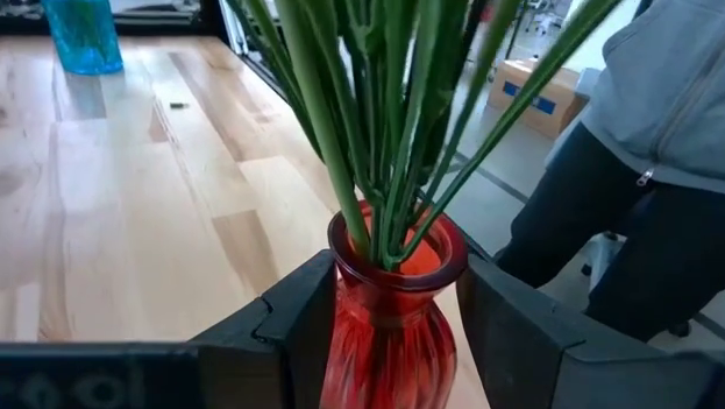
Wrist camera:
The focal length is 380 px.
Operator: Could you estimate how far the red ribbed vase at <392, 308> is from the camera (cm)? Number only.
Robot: 9.5
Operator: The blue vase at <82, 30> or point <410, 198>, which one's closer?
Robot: point <410, 198>
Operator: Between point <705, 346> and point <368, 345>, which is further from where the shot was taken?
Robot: point <705, 346>
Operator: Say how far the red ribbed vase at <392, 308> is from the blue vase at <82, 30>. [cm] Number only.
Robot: 51.3
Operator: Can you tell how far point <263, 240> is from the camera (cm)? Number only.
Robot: 25.0
